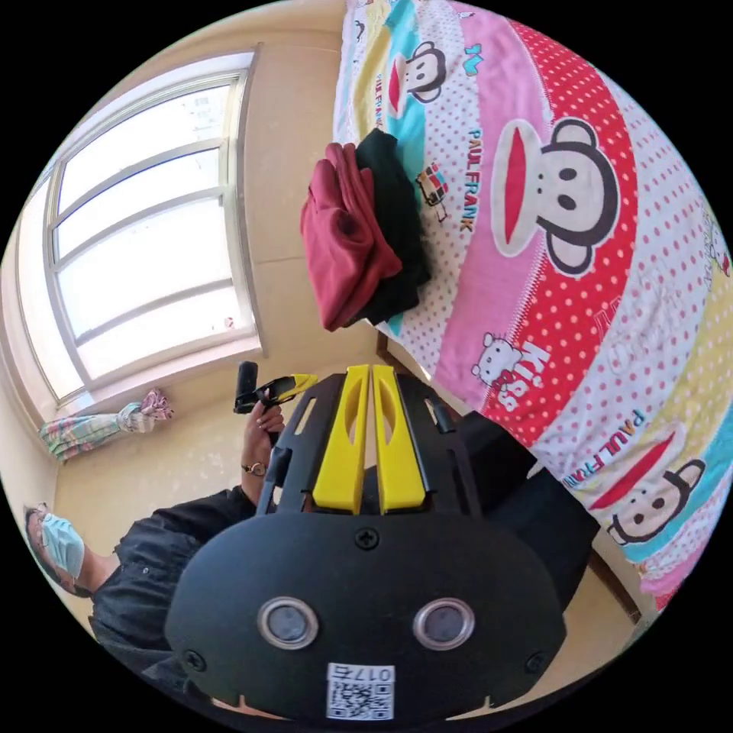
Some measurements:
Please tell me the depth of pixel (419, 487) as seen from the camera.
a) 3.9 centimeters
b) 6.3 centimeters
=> b
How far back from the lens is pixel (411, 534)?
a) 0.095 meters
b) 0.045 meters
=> b
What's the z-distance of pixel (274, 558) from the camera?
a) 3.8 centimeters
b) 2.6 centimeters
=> a
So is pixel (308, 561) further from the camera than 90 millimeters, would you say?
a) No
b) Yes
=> a
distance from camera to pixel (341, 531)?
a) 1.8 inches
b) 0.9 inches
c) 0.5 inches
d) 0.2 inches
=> a
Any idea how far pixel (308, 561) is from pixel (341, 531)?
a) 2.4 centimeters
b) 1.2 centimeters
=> b
